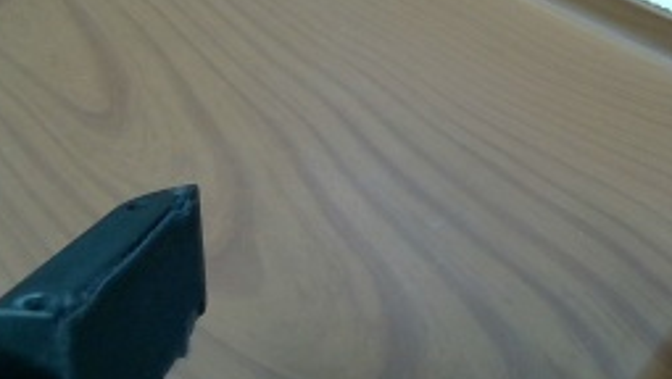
- the surface at (x=359, y=30) depth value: 7.9 in
- farthest of the surface at (x=288, y=290) and the surface at (x=507, y=93): the surface at (x=507, y=93)
- the surface at (x=520, y=135) depth value: 6.4 in
- camera-to-surface at (x=546, y=251) distance: 5.5 in
- distance from camera to the surface at (x=623, y=153): 6.0 in
